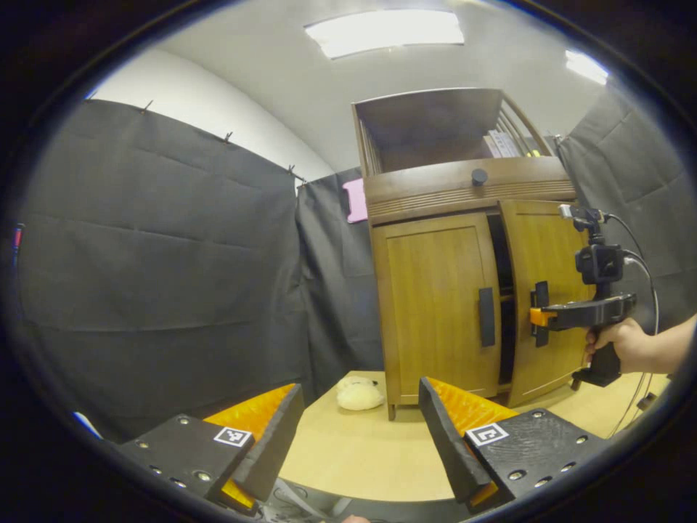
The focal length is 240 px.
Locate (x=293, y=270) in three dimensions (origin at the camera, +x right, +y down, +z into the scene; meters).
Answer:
(-0.394, 0.073, 1.633)

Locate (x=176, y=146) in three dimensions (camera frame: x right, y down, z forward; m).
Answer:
(-1.023, -0.782, 0.932)

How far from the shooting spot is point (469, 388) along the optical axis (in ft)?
1.49

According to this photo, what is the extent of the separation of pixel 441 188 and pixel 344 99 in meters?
2.43

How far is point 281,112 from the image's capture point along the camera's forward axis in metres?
2.20

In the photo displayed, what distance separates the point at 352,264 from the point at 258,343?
2.851 ft

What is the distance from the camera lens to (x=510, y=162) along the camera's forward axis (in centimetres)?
48.3

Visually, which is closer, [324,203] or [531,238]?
[531,238]

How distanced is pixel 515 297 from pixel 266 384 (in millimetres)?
1295

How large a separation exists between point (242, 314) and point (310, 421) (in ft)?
2.44

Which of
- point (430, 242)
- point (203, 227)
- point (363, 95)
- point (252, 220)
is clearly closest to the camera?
point (430, 242)

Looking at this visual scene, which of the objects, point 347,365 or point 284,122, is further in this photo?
point 284,122

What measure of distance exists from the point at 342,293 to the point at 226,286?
77.8 centimetres

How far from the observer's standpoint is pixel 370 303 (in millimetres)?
1518

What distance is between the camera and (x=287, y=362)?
1281 mm

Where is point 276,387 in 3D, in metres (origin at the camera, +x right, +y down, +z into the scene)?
(-0.431, 0.841, 1.139)

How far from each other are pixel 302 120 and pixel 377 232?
2688mm

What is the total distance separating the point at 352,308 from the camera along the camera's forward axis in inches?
60.74

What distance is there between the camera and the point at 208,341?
913 mm

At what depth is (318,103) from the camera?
210.4 centimetres

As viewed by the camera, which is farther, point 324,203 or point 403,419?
point 324,203

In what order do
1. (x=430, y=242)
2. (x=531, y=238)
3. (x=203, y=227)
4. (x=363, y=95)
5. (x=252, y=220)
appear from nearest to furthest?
(x=531, y=238) < (x=430, y=242) < (x=203, y=227) < (x=252, y=220) < (x=363, y=95)

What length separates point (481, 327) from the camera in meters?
0.46
